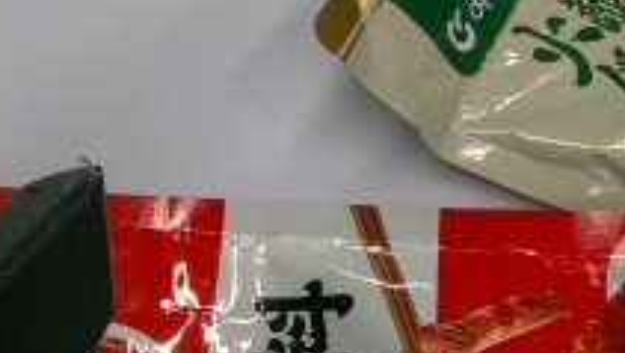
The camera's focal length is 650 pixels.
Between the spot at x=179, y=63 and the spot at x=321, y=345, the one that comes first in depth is the spot at x=321, y=345.
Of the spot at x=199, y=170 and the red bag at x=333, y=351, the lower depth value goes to the red bag at x=333, y=351.
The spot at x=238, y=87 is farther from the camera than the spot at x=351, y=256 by 3.6 centimeters.
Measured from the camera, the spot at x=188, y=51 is 21.0 centimeters away.
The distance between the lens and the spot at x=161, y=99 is 20.3 centimeters.
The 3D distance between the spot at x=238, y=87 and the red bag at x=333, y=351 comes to 8.9 centimeters.
